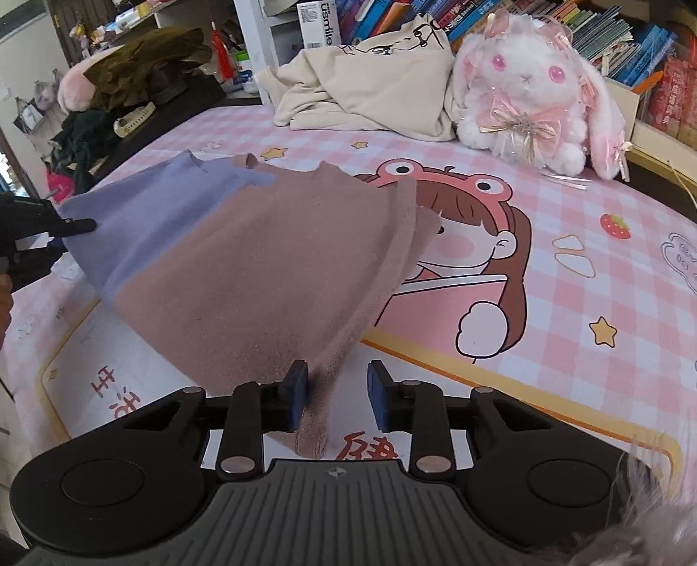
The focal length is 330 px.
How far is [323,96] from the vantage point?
431mm

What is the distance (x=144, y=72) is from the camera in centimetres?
49.1

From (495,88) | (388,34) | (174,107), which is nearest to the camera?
(495,88)

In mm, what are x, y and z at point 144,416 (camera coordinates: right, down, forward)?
(-50, 33, 66)

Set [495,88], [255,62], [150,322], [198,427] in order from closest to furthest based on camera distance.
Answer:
[198,427]
[150,322]
[495,88]
[255,62]

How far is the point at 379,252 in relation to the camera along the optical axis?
0.654 feet

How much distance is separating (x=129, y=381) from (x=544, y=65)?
18.17 inches

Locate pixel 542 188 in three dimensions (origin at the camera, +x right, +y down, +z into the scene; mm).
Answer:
(204, -99, 296)

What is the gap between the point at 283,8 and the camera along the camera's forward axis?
16.39 inches

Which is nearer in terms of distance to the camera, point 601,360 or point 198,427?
point 198,427

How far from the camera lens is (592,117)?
0.804 feet

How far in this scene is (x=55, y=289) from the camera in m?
0.29

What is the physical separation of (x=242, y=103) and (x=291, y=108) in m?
0.24

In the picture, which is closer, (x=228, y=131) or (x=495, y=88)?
(x=495, y=88)

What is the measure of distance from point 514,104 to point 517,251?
170mm

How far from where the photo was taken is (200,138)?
500mm

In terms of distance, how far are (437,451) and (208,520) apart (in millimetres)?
46

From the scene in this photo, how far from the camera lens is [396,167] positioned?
341 mm

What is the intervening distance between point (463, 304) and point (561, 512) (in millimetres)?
187

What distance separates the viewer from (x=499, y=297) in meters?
0.22

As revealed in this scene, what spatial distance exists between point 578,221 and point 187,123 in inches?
27.28

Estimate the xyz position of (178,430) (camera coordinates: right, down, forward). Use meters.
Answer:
(-0.038, 0.033, 0.062)

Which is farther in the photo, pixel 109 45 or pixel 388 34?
pixel 109 45
